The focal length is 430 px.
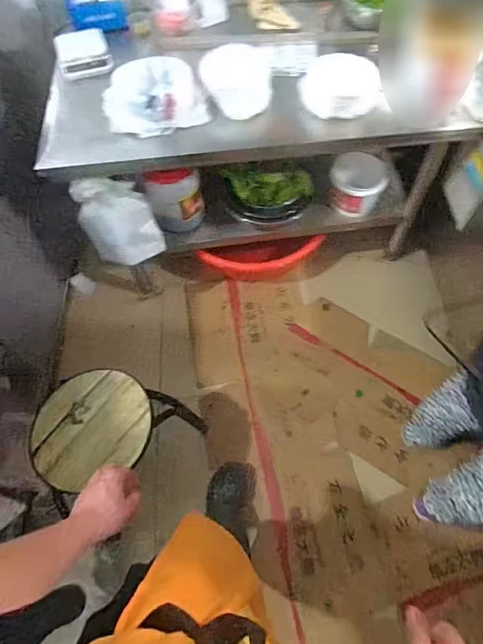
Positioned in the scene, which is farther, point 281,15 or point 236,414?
point 236,414

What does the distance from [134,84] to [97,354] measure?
965 mm

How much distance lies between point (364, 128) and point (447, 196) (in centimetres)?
43.4

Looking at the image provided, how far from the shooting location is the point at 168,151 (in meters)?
1.180

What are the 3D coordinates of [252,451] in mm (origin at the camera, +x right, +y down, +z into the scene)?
(44, 404, 1472)

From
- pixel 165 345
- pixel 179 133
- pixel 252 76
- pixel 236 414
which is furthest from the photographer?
pixel 165 345

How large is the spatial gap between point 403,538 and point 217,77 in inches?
54.81

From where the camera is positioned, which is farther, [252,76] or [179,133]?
[179,133]

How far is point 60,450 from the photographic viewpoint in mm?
1107

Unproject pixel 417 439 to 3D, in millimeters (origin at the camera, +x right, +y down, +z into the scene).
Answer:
(562, 362, 1387)

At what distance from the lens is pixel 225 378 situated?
1.601m

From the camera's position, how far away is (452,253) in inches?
56.89

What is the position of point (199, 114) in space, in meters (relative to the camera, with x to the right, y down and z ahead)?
(-0.111, -0.554, 1.092)

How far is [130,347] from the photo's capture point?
1676 millimetres

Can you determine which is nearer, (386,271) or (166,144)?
(166,144)

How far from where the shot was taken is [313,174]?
1.417 meters

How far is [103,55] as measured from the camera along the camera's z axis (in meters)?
1.141

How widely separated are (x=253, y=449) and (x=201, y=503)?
0.214 metres

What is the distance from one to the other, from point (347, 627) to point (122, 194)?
1.270 meters

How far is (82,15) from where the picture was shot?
1.210m

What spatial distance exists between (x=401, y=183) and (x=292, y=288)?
609 mm

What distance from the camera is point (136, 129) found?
1058 mm

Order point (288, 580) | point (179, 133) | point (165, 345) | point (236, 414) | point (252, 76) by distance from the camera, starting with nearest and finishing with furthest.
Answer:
point (252, 76) → point (179, 133) → point (288, 580) → point (236, 414) → point (165, 345)
